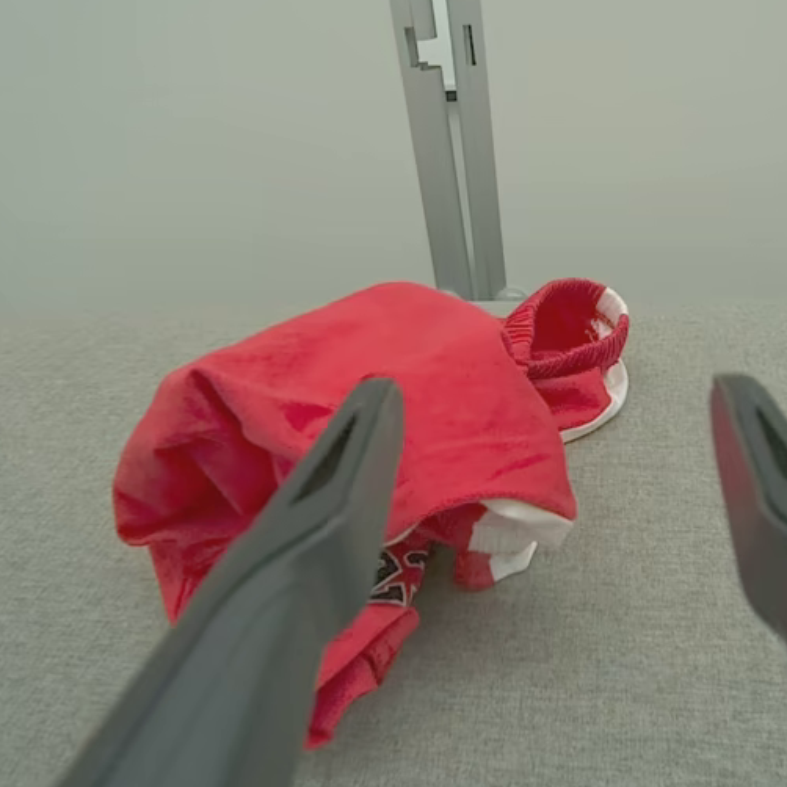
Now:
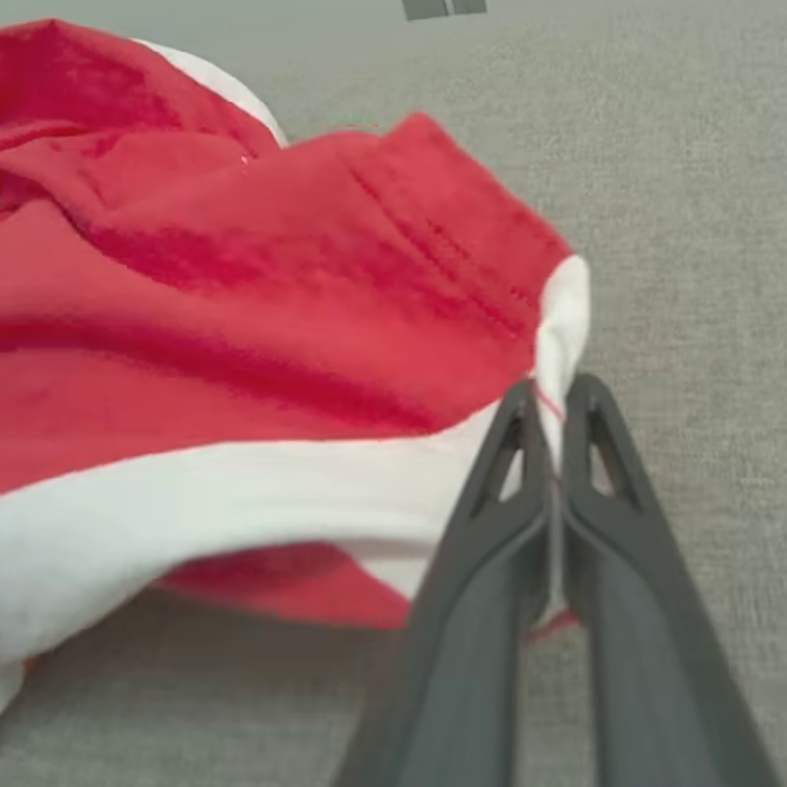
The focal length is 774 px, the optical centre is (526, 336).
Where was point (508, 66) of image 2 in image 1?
hidden
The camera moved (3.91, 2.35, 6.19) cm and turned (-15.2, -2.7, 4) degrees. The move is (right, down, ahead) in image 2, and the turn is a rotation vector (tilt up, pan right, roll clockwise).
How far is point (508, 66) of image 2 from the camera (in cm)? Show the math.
Same point in image 1: hidden, so can't triangulate
Depth by eye ≈ 32.6 cm
